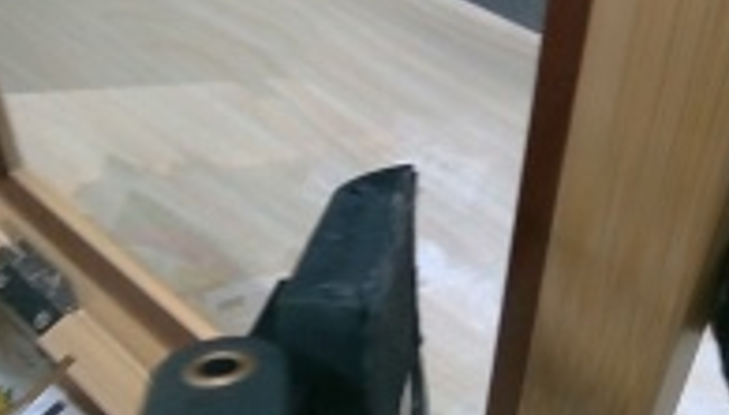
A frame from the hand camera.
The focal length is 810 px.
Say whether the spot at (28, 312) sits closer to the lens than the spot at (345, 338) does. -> No
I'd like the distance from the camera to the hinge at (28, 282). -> Along the camera's viewing axis, the hinge at (28, 282) is 254mm out.
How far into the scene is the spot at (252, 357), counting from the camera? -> The estimated depth of the spot at (252, 357) from the camera is 73mm.
